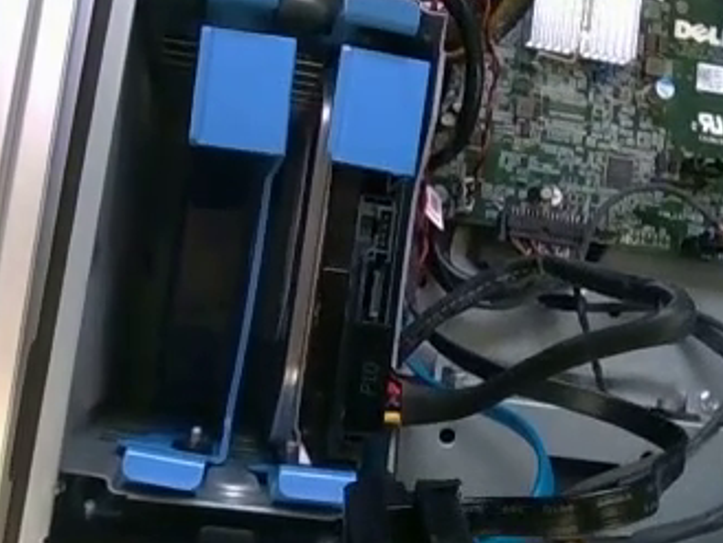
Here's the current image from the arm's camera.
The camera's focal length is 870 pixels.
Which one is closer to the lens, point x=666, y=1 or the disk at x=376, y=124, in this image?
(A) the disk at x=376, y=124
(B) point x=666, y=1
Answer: (A) the disk at x=376, y=124
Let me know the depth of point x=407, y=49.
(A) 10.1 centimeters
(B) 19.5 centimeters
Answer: (B) 19.5 centimeters
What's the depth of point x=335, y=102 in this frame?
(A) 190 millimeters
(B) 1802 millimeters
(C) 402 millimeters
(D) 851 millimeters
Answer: (A) 190 millimeters
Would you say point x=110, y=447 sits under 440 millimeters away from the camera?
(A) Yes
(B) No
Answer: (A) Yes
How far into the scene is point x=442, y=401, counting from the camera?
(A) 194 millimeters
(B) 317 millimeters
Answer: (A) 194 millimeters
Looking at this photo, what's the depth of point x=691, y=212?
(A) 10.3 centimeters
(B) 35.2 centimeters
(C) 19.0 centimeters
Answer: (B) 35.2 centimeters
